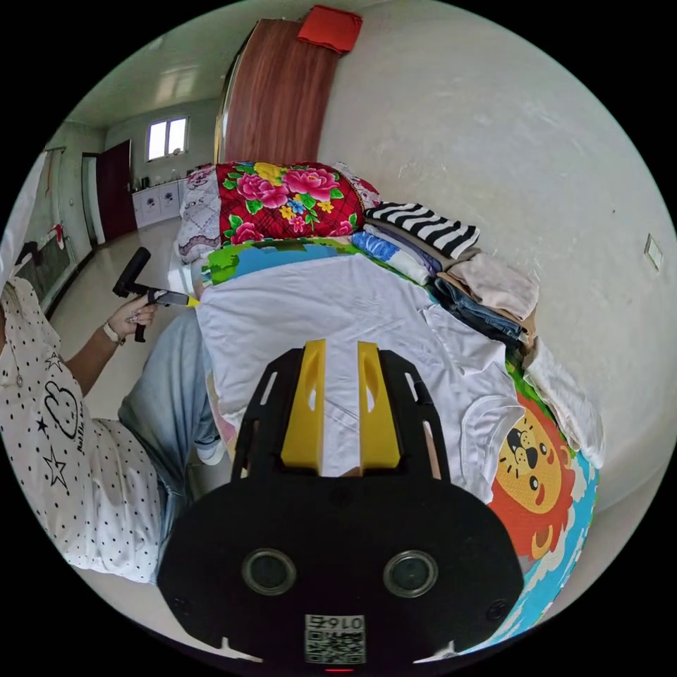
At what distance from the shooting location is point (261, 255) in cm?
78.7

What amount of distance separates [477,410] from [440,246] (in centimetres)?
69.3

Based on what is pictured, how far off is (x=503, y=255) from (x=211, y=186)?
1685 mm

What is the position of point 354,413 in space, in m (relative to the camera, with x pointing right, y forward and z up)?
(0.025, 0.360, -0.127)

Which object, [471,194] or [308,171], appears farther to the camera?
[308,171]

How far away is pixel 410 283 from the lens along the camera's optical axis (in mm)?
840

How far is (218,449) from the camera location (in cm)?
85.0

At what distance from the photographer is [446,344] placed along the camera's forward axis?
0.596 metres

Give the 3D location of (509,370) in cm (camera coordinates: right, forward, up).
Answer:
(62.4, 57.0, -9.1)

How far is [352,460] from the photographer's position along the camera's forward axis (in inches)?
12.01

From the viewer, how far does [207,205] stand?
2.317 ft

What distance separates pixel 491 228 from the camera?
798 millimetres

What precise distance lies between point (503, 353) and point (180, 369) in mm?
1109

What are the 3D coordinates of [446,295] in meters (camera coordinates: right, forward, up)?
(0.444, 0.751, 0.214)

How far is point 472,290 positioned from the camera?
0.637 meters

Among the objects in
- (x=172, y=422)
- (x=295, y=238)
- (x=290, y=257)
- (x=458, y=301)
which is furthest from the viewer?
(x=295, y=238)

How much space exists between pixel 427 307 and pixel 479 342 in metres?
0.243

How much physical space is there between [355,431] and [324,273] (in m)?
0.623

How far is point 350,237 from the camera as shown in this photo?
44.32 inches

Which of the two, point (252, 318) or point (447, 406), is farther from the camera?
point (252, 318)

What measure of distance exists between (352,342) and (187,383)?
570 mm

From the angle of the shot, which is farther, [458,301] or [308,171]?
[308,171]

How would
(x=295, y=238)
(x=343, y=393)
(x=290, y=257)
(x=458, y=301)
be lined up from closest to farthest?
(x=343, y=393), (x=458, y=301), (x=290, y=257), (x=295, y=238)
